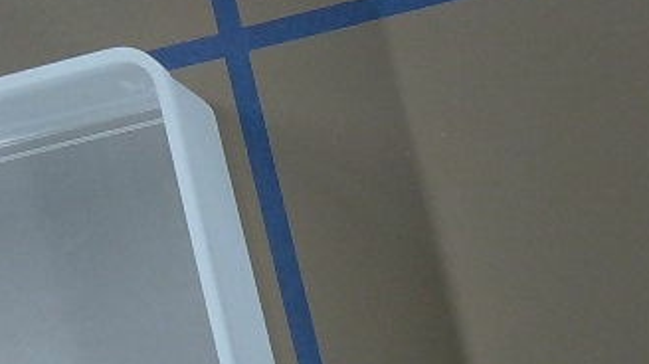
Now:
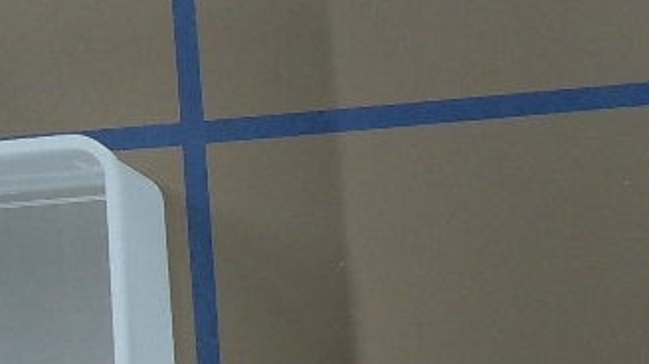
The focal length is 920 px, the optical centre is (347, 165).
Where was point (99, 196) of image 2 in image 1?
[152, 120]
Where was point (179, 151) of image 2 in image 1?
[222, 63]
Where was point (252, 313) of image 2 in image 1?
[324, 217]
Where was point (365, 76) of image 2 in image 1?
out of view
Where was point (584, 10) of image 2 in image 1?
out of view
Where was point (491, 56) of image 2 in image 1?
out of view
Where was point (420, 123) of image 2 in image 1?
out of view
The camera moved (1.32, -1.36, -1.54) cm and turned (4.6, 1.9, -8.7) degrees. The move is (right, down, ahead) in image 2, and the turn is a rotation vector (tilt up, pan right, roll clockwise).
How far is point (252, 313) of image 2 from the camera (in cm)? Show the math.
In image 1: (324, 217)
Lens distortion: small
Corrected for the turn = (324, 217) rotated by (-4.6, -1.9, 8.7) degrees = (280, 285)
Parallax in x = 280 − 252 = 28 px
Pixels from centre = 280 − 347 = -67 px
Depth = (focal length × move right − pixels from centre × move ahead) ÷ parallax = (920 × 1.32 − (-67) × (-1.54)) ÷ 28 = (1214.4 − 103.18) ÷ 28 = 1111.22 ÷ 28 = 39.7 cm
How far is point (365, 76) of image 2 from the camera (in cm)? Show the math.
In image 1: out of view, so can't triangulate
Depth ≈ 39.8 cm
